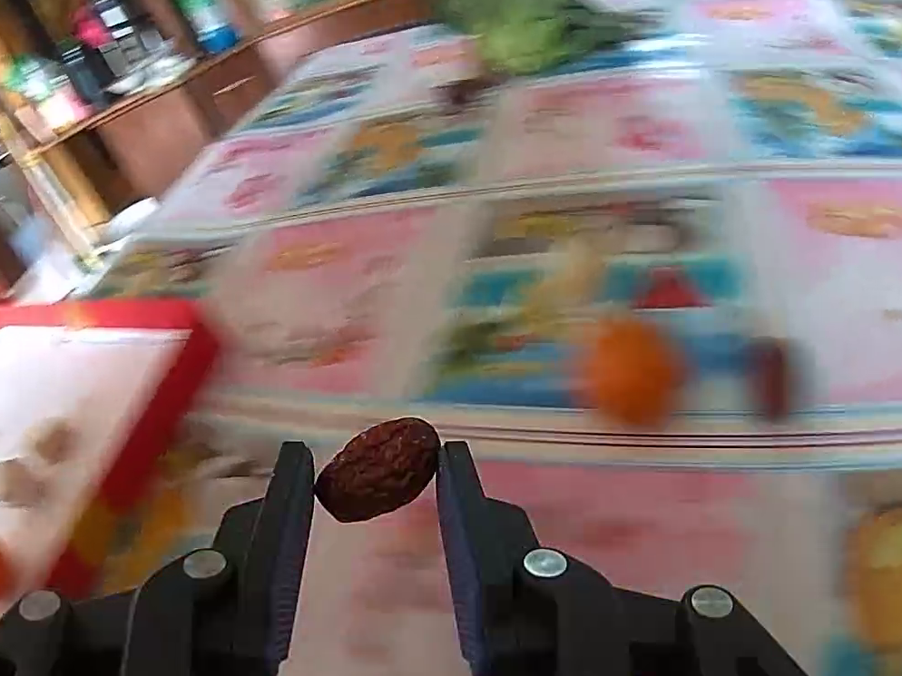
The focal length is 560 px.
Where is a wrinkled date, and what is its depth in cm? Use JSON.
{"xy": [378, 482], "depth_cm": 11.6}
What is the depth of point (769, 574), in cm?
11.0
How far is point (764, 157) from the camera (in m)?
0.228
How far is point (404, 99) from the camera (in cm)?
45.5
